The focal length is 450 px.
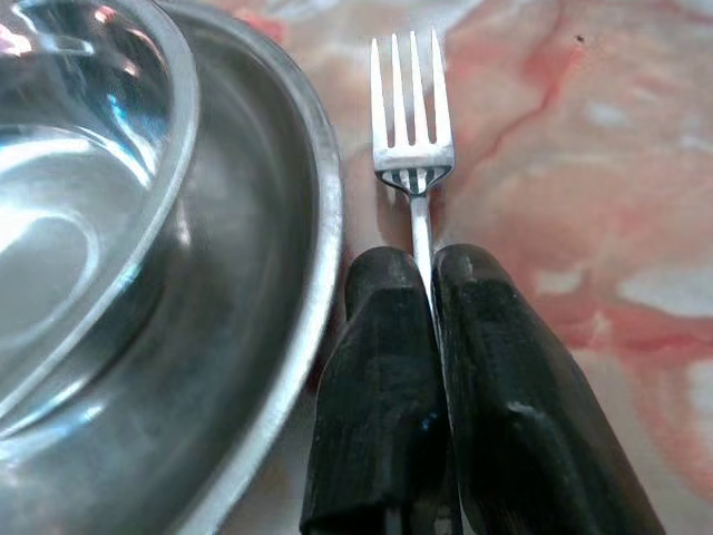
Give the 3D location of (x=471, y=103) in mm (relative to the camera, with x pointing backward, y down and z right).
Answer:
(-152, -55, 40)

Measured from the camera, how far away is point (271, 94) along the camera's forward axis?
0.397 feet

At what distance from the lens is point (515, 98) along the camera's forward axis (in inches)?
6.02

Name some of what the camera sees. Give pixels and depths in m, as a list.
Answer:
- round steel plate (262, 279): 0.112 m
- slim stainless-steel fork (414, 156): 0.133 m

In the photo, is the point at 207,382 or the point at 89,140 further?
the point at 89,140

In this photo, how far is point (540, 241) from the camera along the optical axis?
12.4 cm

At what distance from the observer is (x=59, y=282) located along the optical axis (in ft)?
0.38

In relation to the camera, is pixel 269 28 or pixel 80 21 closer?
pixel 80 21

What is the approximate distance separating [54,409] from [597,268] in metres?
0.14

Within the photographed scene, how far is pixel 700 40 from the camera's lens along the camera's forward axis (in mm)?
165

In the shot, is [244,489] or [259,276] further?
[259,276]

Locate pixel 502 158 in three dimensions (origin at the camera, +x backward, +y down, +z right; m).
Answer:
(-0.139, -0.033, 0.046)

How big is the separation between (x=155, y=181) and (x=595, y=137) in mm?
133

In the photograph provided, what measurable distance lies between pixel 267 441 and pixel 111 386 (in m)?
0.06

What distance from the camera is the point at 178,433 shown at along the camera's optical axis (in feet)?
0.32

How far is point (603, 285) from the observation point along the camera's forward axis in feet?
0.38

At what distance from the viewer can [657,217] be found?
12.7 cm

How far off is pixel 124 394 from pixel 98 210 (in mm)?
53
